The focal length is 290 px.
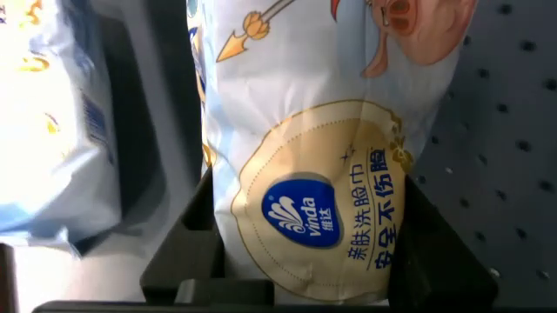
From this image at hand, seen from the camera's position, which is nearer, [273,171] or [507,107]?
[273,171]

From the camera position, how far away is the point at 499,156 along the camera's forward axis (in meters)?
0.195

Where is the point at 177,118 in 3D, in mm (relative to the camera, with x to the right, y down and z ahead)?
(-95, -35, 267)

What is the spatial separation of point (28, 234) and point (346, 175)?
14.0 cm

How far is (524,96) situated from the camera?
183 mm

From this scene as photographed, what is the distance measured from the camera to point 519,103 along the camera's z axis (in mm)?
185

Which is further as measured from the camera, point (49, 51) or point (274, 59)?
point (49, 51)

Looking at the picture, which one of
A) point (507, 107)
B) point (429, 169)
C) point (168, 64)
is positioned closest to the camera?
point (507, 107)

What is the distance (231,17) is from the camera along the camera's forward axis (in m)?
0.064

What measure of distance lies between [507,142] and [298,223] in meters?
0.196

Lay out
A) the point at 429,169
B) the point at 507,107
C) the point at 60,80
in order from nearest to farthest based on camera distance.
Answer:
the point at 60,80
the point at 507,107
the point at 429,169

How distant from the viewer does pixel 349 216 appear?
71 millimetres

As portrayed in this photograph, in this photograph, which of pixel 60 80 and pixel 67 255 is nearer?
pixel 60 80

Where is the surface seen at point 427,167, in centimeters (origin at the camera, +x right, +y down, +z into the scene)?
(12.4, 0.9, 23.4)

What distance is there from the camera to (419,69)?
0.239ft

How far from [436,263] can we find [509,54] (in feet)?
0.627

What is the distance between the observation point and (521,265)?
187 mm

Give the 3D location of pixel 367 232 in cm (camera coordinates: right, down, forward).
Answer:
(2.3, 2.0, 7.3)

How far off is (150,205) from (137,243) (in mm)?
30

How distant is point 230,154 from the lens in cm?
7.2

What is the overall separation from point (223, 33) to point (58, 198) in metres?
0.119

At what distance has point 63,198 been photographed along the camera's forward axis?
13.3 centimetres
